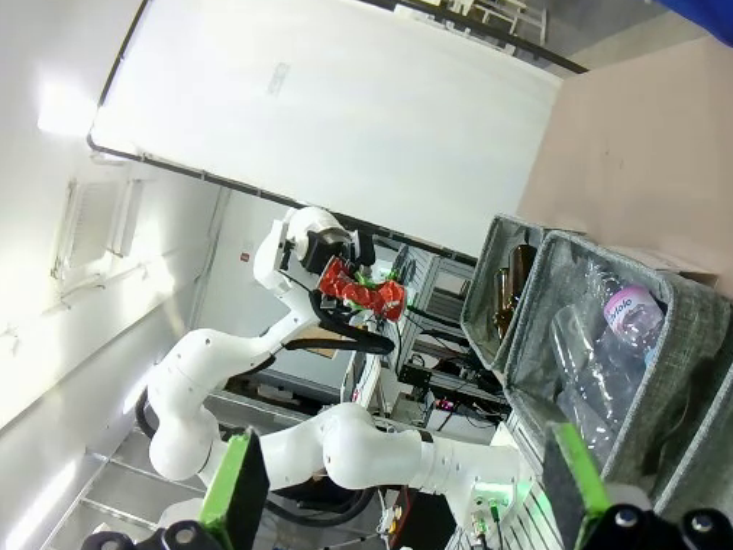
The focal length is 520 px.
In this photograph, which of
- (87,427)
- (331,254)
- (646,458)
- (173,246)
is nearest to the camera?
(646,458)

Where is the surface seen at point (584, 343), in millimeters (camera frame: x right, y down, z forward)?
(240, 74, 542)

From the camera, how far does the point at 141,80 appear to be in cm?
184.8

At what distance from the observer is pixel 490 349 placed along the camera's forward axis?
2.746 ft

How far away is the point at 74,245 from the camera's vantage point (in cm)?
262.2

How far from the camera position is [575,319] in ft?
1.887

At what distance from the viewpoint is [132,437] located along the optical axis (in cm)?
392.8

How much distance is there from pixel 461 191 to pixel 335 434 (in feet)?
4.300

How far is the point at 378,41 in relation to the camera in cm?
195.1

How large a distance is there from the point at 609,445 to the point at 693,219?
0.267 metres

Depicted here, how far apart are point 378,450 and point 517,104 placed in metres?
1.620

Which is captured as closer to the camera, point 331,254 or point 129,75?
point 331,254

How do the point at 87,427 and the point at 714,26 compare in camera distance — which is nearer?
the point at 714,26

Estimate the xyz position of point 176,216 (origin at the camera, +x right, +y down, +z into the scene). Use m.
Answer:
(-1.578, -0.495, 4.152)

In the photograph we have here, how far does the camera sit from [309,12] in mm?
1917

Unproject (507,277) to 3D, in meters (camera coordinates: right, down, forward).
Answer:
(0.244, 0.003, 0.887)

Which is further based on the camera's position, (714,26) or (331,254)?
(331,254)

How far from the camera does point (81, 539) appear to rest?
2739mm

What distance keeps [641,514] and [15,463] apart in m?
3.141

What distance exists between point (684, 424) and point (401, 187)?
1.655 metres

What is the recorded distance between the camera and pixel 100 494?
319.4 centimetres

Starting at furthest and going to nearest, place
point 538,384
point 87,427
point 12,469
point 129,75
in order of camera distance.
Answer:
point 87,427, point 12,469, point 129,75, point 538,384

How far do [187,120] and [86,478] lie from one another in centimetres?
280.0
